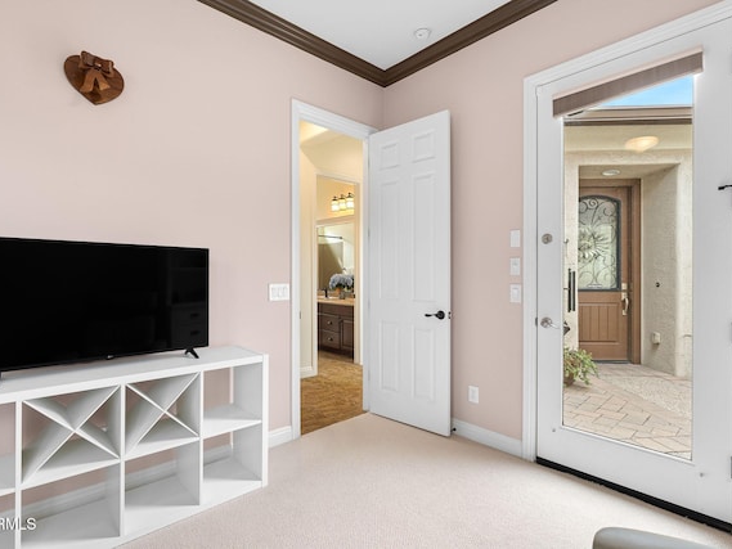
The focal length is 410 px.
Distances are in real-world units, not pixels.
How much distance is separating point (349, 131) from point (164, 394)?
2.39 metres

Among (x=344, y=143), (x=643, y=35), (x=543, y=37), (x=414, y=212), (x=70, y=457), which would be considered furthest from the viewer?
(x=344, y=143)

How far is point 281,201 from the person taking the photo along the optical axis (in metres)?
2.90

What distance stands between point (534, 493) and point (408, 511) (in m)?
0.74

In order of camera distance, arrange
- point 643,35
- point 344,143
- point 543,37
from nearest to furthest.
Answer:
point 643,35, point 543,37, point 344,143

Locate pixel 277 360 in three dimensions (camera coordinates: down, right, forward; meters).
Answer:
(0.61, -0.63, 2.90)

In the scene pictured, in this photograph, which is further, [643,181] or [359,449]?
[359,449]

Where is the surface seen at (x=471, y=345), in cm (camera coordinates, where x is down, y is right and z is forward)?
(52, 77, 302)

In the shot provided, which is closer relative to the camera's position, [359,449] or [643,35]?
[643,35]

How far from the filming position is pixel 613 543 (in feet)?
3.27

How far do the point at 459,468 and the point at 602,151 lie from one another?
208 cm

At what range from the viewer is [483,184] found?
2930 millimetres

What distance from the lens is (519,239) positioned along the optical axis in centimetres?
272

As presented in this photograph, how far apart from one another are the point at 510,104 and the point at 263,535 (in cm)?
290

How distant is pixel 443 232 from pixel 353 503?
1864mm

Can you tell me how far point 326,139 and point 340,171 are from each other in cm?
45

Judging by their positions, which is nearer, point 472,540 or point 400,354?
point 472,540

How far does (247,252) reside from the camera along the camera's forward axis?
8.92ft

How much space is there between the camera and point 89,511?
6.46 feet

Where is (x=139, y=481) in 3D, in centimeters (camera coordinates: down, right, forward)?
(115, -126, 223)

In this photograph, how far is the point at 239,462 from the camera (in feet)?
8.07

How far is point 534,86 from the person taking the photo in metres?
2.65

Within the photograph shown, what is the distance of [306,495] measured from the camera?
7.25ft
